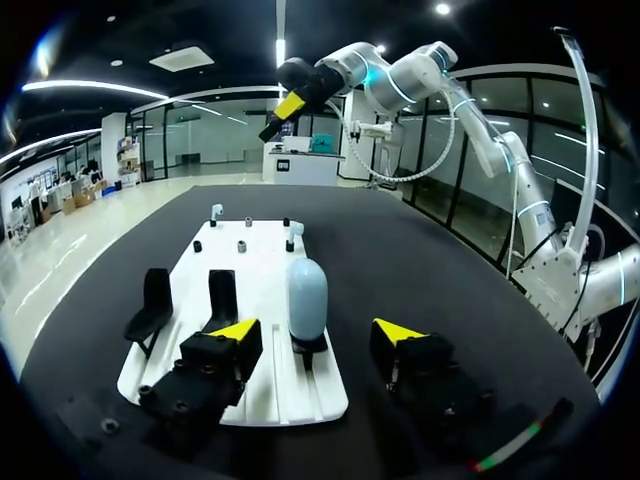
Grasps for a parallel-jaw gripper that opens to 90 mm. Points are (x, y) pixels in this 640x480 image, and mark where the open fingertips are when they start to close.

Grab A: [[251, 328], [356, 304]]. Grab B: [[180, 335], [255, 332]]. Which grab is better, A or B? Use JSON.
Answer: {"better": "A", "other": "misses"}

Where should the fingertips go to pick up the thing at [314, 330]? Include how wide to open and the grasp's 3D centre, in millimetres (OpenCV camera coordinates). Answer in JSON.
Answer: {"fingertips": [[269, 321], [341, 310]], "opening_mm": 44, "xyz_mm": [-9, 42, 117]}

